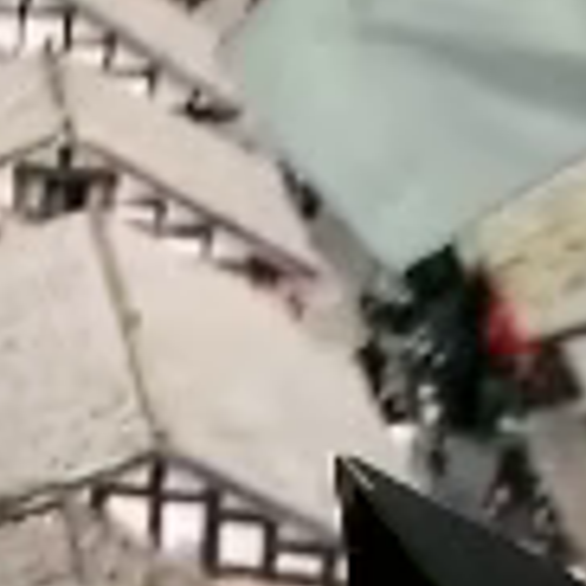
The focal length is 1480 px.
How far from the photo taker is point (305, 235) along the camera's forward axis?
34.8 cm

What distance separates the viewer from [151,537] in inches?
14.01

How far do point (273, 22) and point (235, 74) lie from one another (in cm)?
1.5

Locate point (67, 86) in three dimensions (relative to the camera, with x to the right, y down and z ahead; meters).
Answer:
(-0.053, -0.049, 0.347)

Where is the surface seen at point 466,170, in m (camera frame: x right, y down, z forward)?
(0.039, -0.028, 0.345)

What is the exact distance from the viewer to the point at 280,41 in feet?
1.136

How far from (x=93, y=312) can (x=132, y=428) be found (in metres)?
0.029

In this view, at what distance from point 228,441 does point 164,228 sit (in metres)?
0.053

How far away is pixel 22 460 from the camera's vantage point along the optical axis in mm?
357

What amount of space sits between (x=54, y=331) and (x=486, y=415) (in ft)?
0.336

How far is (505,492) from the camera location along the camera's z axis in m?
0.350

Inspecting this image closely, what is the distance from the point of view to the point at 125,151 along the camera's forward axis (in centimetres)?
34.8

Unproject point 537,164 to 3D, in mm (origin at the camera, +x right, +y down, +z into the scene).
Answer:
(54, -29, 344)

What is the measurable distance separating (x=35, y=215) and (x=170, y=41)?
5.2 cm

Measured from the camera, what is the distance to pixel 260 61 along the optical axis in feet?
1.136

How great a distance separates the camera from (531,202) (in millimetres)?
344

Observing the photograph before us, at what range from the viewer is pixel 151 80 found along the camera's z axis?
1.137ft

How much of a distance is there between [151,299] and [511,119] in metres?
0.091
